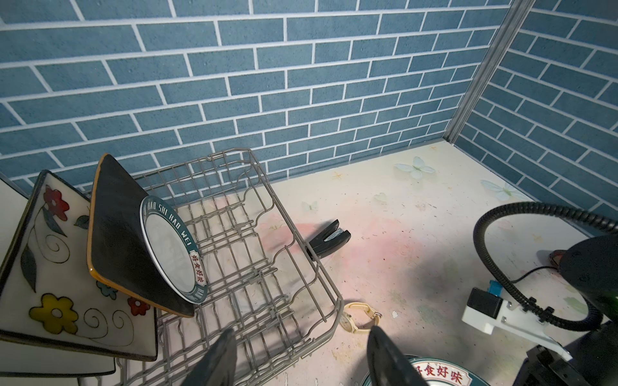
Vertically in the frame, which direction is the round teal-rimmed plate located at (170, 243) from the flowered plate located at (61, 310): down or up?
up
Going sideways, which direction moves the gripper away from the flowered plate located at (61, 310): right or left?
right
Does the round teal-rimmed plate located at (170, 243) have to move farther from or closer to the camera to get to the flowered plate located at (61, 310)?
closer
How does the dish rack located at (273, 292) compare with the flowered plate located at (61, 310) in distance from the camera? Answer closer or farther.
farther
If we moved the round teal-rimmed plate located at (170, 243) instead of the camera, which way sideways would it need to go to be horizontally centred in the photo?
right
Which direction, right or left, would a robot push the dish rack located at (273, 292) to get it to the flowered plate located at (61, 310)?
left
